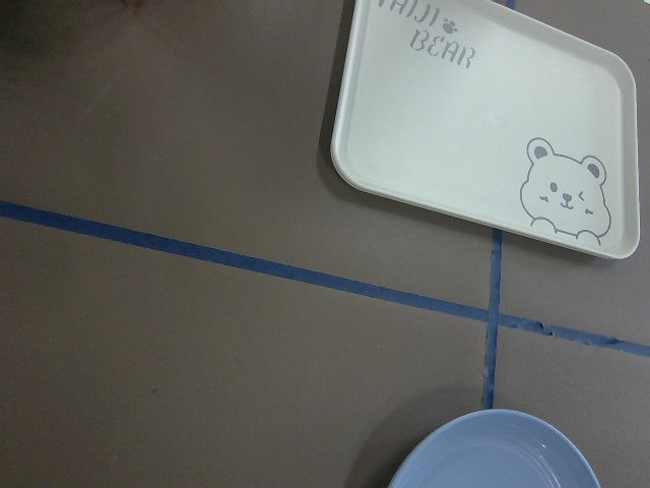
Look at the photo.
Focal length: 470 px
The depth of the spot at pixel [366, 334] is 35cm.
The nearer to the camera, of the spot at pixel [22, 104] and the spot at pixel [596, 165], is the spot at pixel [22, 104].
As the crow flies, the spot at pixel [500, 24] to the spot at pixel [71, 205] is 41cm.
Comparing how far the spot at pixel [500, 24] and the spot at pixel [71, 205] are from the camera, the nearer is the spot at pixel [71, 205].
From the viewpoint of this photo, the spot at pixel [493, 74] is 44cm away.
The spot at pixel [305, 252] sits 35cm from the camera.
